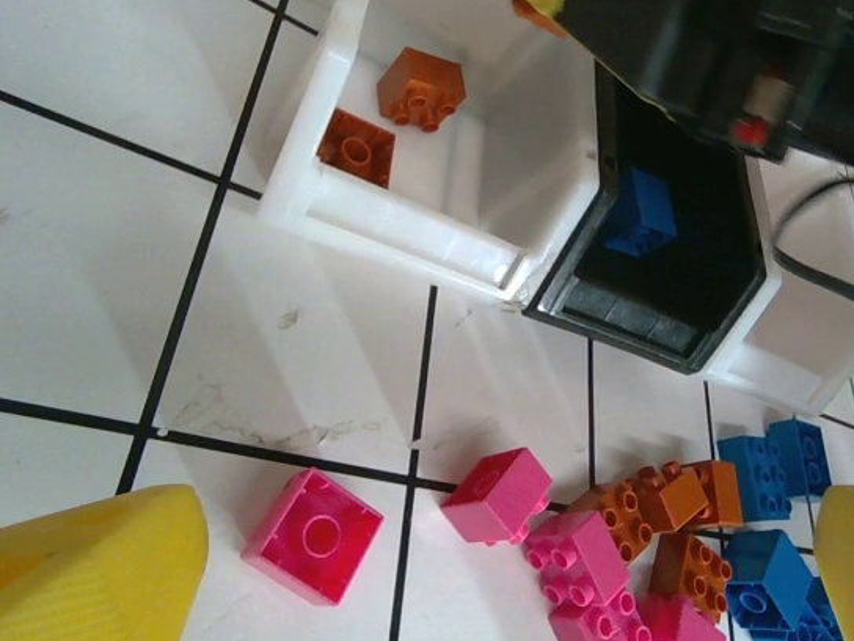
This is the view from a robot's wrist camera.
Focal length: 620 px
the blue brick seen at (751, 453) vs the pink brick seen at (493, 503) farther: The blue brick.
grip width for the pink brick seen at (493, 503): 4.3cm.
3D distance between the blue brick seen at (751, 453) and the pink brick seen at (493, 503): 19.9cm.
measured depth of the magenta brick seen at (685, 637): 26.5cm.
